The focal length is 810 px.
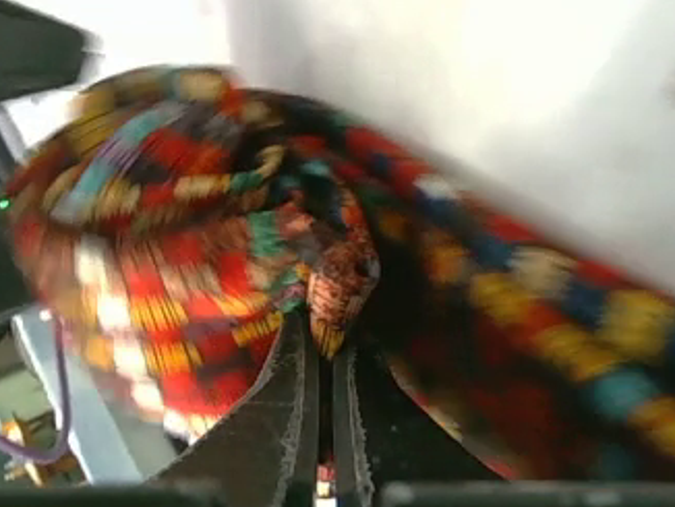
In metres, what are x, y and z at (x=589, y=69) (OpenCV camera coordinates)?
(0.028, -0.021, 0.090)

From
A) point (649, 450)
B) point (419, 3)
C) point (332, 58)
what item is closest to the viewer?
point (649, 450)

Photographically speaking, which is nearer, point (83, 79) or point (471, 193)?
point (471, 193)

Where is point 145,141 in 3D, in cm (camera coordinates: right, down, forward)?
(-3.3, -1.9, 13.8)

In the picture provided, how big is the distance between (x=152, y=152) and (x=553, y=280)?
72mm

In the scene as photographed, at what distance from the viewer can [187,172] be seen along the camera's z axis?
13.8cm

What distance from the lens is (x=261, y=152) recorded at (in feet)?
0.461

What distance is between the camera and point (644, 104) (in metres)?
0.085

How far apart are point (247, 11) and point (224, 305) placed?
6.4 cm

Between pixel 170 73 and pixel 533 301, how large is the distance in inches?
3.19

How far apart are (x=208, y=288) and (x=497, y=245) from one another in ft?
0.154

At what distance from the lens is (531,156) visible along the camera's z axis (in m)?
0.104

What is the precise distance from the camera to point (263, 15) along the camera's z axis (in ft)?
0.505

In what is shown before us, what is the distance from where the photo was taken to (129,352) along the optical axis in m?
0.140

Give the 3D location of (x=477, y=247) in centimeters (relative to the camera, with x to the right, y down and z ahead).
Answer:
(1.9, -0.1, 11.1)

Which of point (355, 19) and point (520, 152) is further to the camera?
point (355, 19)

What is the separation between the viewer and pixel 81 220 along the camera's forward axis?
0.438ft

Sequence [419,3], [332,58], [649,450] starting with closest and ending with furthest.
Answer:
[649,450] → [419,3] → [332,58]

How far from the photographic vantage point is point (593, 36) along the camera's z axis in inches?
3.46

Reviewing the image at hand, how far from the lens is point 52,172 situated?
139 mm

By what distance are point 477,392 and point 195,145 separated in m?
0.065

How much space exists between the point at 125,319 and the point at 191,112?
0.038 meters
